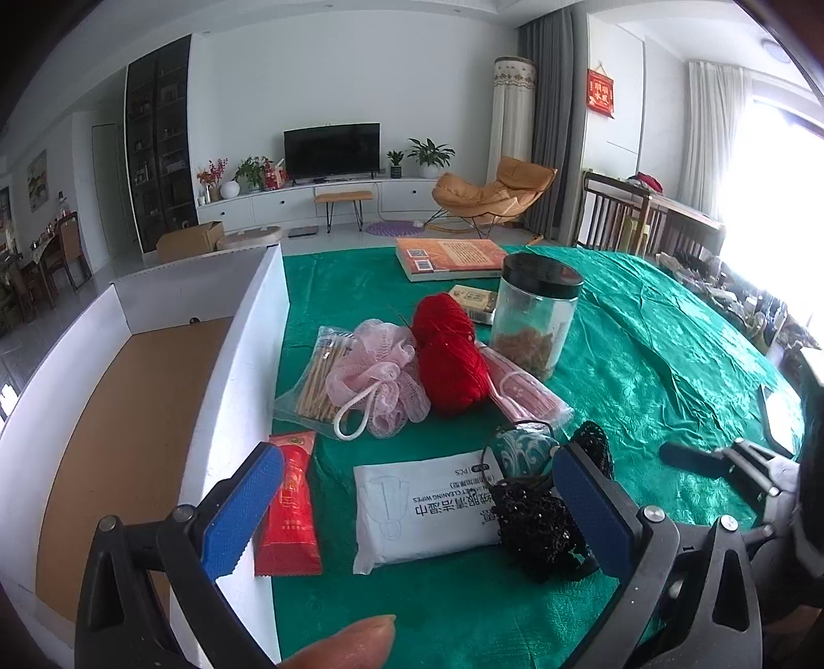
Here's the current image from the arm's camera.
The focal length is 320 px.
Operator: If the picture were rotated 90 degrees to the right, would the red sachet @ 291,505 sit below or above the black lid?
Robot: Above
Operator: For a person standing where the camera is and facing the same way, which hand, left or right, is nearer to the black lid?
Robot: Right
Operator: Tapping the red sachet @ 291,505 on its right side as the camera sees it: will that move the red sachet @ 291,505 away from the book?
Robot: Yes
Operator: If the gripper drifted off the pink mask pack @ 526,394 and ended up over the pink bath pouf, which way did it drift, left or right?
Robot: Left
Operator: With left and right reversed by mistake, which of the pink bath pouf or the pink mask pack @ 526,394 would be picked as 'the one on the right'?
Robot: The pink bath pouf
